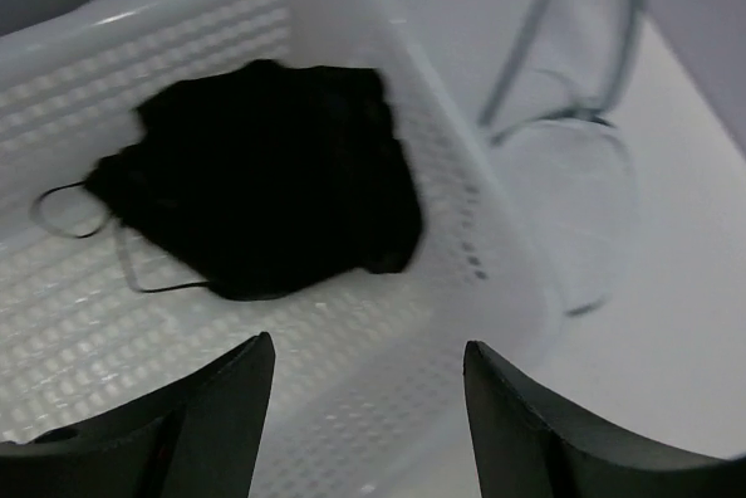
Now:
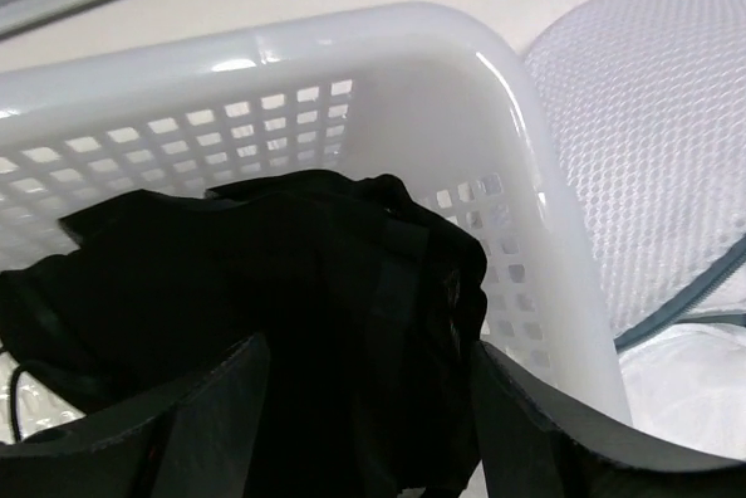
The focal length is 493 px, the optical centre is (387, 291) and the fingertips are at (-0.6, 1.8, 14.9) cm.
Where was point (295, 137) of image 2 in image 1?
[258, 37]
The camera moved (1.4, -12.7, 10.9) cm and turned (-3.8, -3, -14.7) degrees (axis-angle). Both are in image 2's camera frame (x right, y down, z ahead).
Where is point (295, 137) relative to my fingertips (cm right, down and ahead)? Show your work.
In image 1: (258, 37)
Lens distortion: small
Corrected for the turn = (258, 37) rotated by (3.8, 3, 14.7) degrees = (355, -25)
Shift in y = -25 - 137 = -162 px
Pixels from centre = -25 - 291 = -316 px
Depth = (focal length * move down - pixels from centre * move ahead) / shift = (493 * (-12.7) - (-316) * 10.9) / (-162) = (-6261.1 - (-3444.4)) / (-162) = -2816.7 / (-162) = 17.4 cm
Right of the camera = (x - centre x) * depth / focal length = (295 - 387) * 17.4 / 493 = -3.2 cm
Down from the camera = (y - centre y) * depth / focal length = (137 - 291) * 17.4 / 493 = -5.4 cm
From the fingertips = (right, down, depth) - fingertips = (-3.2, -5.4, 17.4) - (-0.6, 1.8, 14.9) = (-2.6, -7.2, 2.5) cm
Between the fingers? no
